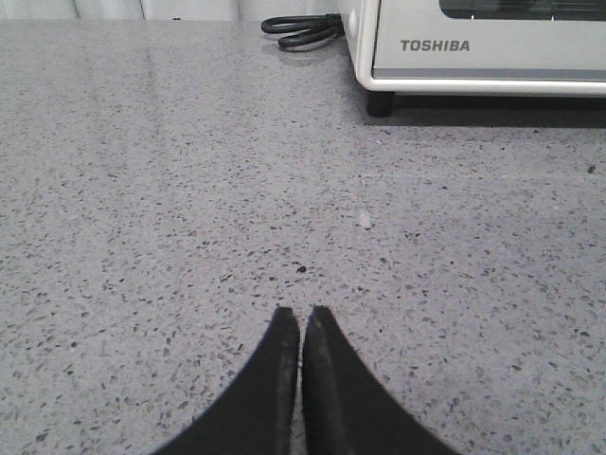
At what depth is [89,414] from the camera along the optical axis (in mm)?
145

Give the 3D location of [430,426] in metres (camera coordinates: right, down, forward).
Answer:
(0.038, 0.066, 0.142)

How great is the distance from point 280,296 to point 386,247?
0.055 m

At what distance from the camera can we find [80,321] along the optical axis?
0.176m

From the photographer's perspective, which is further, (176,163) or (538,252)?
(176,163)

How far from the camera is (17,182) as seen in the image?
25.5cm

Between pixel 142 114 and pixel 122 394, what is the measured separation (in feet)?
0.736

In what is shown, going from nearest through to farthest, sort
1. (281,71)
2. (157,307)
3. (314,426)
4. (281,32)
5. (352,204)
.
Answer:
(314,426), (157,307), (352,204), (281,71), (281,32)

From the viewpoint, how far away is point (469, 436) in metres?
0.139

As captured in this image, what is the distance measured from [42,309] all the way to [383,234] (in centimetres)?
14.4

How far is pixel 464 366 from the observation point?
15.9 centimetres

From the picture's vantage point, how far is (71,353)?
0.539ft

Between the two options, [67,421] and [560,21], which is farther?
[560,21]

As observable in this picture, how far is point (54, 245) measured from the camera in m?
0.211

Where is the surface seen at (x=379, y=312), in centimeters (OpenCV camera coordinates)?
(2.9, 4.0, 17.8)

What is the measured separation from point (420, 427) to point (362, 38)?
0.253 m

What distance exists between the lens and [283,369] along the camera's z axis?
3.26 inches

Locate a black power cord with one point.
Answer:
(300,27)
